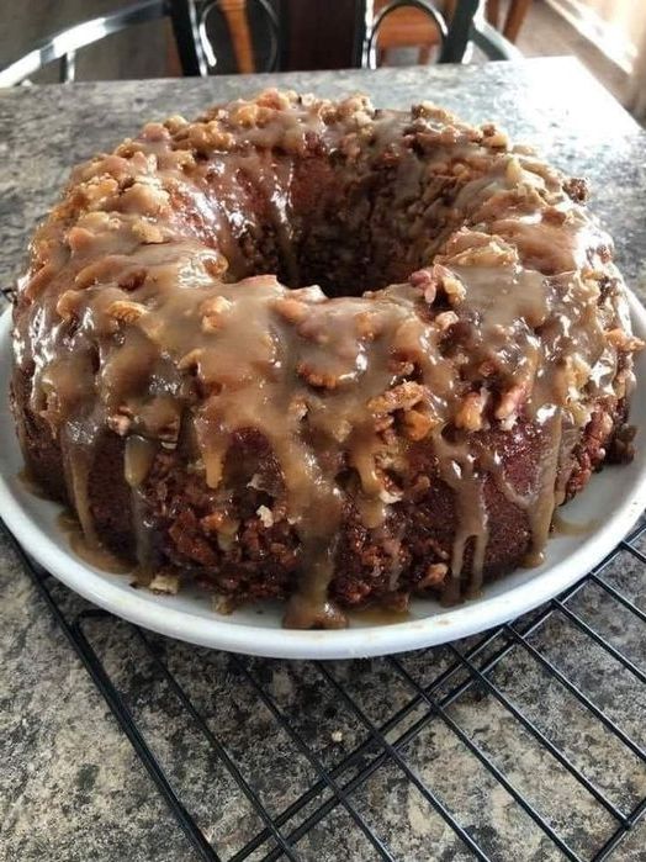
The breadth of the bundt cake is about 9.5 inches.
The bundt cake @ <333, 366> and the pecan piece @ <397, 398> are 1.0 inches apart.
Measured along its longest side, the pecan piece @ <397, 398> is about 0.9 inches.
